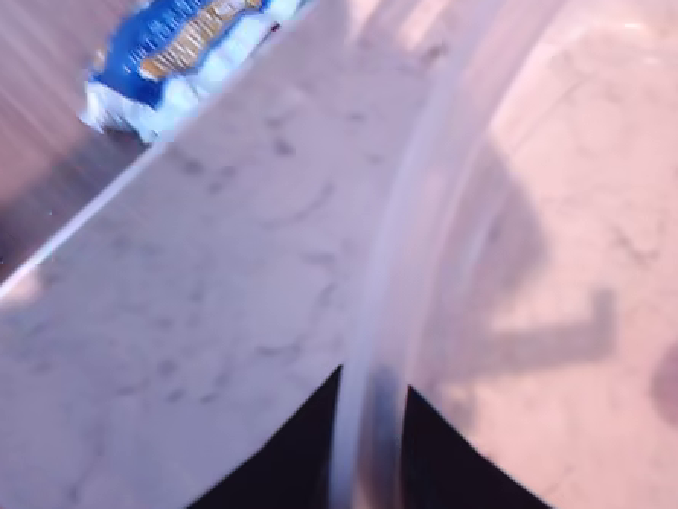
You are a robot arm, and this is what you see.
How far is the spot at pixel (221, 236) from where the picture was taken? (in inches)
about 6 inches
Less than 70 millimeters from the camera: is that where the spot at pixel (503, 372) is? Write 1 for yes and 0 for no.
0
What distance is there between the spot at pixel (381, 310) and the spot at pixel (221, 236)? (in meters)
about 0.04 meters
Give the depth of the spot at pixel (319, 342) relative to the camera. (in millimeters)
about 155 millimeters
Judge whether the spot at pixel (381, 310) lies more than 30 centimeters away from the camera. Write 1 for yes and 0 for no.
0
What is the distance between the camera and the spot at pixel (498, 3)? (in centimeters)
about 16 centimeters
